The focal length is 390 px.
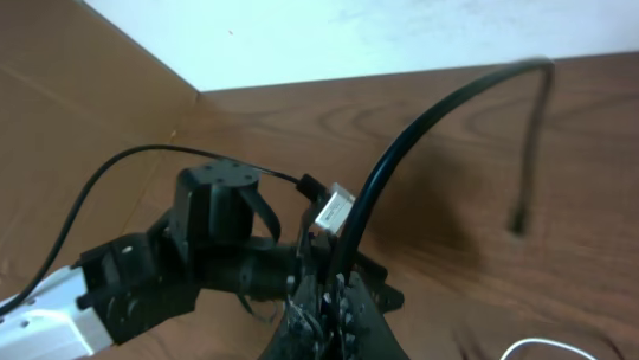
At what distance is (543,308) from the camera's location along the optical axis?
404mm

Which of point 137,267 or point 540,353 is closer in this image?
point 137,267

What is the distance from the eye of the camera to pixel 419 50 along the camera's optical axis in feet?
2.008

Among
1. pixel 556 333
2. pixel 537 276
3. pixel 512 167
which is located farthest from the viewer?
pixel 512 167

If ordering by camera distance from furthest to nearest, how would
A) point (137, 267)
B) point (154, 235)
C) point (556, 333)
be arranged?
point (556, 333) > point (154, 235) > point (137, 267)

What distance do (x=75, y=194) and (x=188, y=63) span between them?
0.416m

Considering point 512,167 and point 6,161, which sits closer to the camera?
point 512,167

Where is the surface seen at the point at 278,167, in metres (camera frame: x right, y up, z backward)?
(-0.080, 0.025, -0.758)

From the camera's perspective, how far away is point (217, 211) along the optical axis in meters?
0.335

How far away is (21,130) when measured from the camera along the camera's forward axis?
82.8 cm

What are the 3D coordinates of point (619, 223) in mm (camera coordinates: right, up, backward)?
(317, -46, -399)

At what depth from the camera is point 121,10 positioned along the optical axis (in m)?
0.845

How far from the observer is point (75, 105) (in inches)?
35.17

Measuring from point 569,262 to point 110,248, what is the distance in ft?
1.512

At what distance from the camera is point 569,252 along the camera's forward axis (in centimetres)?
41.3

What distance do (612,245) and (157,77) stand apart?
3.366 feet

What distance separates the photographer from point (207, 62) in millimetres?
919

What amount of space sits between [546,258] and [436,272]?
126 mm

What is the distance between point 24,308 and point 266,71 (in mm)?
674

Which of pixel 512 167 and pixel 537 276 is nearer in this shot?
pixel 537 276

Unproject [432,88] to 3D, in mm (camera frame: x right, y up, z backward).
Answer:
(186, 151, -627)

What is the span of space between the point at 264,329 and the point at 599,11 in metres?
0.618

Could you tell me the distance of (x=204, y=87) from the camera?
1.069 metres
